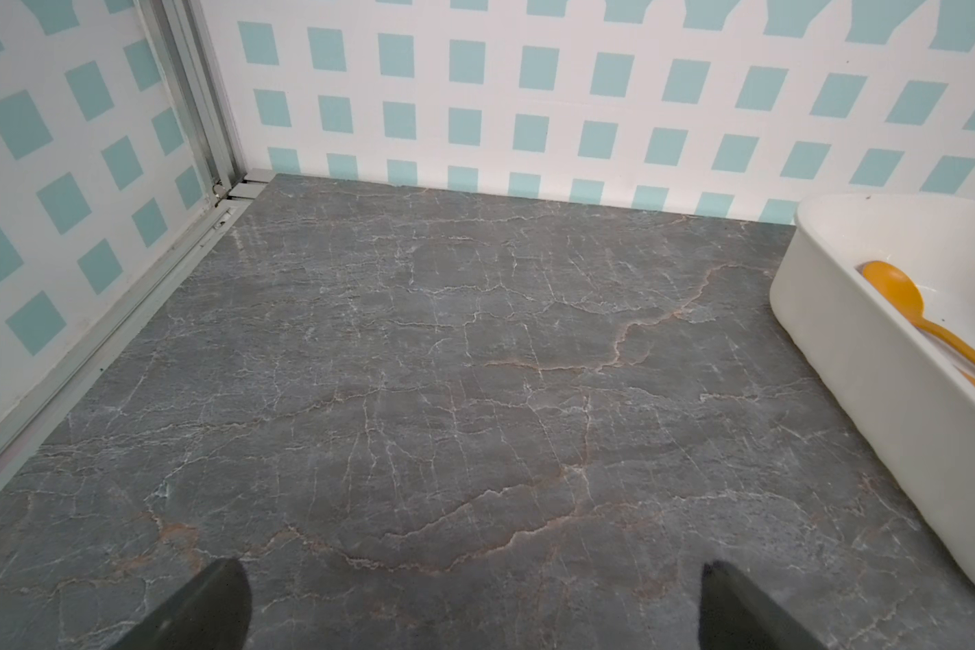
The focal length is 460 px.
Input: Starting from the centre of the picture, which direction leads away from the spoon at (897, 287), left or right?
Output: left
Input: Suppose the white tub at (971, 470) gets bumped leftward in the photo. Does that move it toward the centre?
Output: yes
